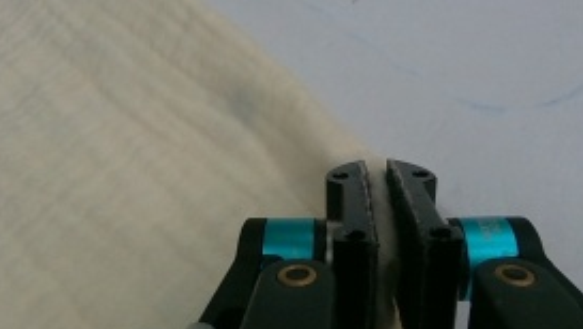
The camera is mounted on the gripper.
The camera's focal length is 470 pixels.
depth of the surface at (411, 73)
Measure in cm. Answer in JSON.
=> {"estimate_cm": 13.9}
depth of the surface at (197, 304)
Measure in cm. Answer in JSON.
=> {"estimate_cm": 9.9}
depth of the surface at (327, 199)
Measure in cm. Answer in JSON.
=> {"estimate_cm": 9.0}
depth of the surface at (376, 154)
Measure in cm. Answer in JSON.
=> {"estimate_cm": 11.6}
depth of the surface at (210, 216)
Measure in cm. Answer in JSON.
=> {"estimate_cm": 10.4}
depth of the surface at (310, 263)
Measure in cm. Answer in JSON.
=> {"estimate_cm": 7.1}
